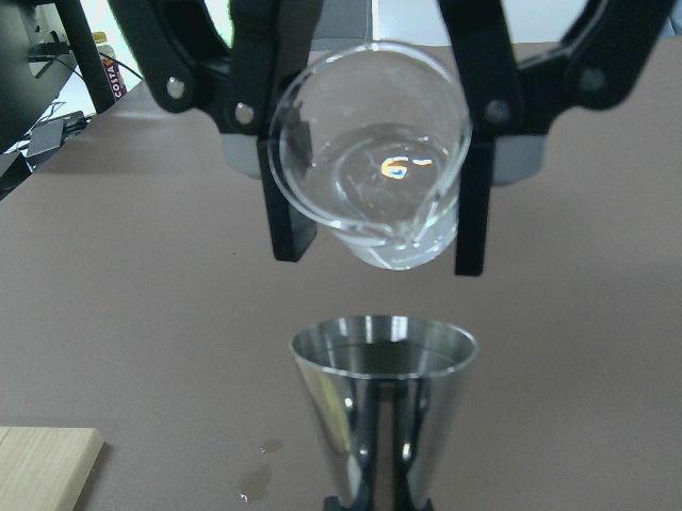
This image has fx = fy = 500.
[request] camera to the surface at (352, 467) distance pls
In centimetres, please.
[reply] 11.9
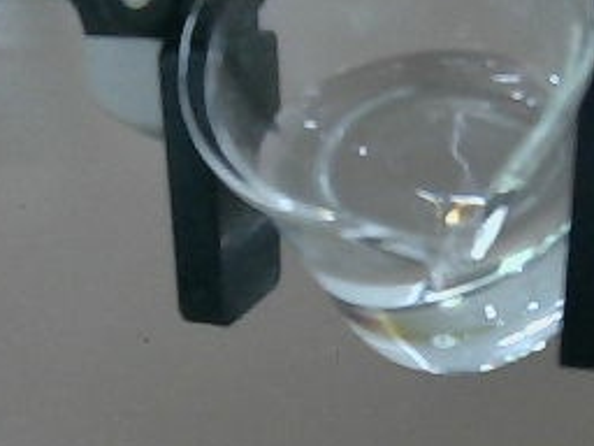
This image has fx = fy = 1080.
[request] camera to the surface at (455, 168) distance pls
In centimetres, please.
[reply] 12.5
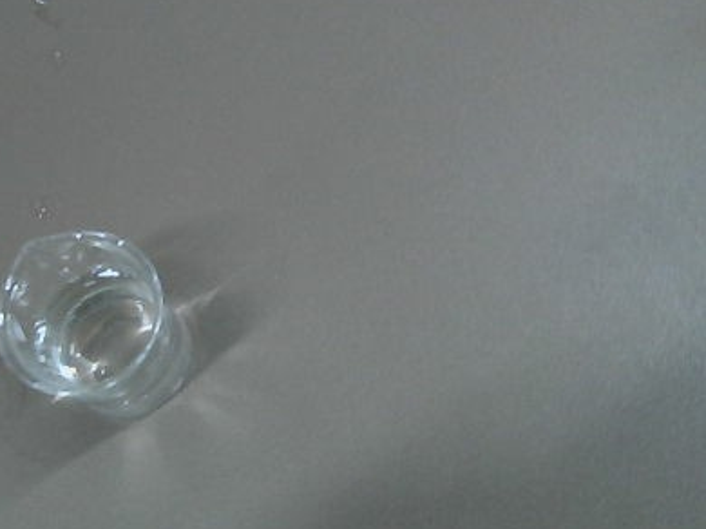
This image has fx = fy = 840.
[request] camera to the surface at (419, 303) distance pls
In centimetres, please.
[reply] 30.2
